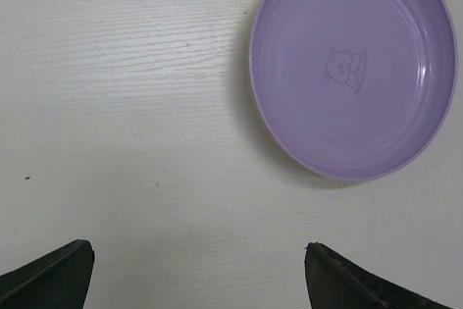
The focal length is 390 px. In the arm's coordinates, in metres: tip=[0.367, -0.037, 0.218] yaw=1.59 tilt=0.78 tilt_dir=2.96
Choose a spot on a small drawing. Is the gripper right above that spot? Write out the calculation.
Small drawing: at (345, 69)
Going straight down, the gripper lands at: (162, 199)
Error right in the image ≈ 0.168 m
Error up in the image ≈ 0.120 m
Image right, in the arm's axes = (cos(yaw), sin(yaw)) = (cos(1.59), sin(1.59)) = (-0.019, 1.000)
Image up, in the arm's axes = (-sin(yaw), cos(yaw)) = (-1.000, -0.019)
Move = error right × image right + error up × image up = 0.168 × (-0.019, 1.000) + 0.120 × (-1.000, -0.019) = (-0.123, 0.166) m
Goal = tip + move = (0.367, -0.037) + (-0.123, 0.166) = (0.244, 0.129) m
Distance to move = √((-0.123)² + 0.166²) = 0.207 m
Lined up (within 0.02 m)? 0.207 ≥ 0.02, so no
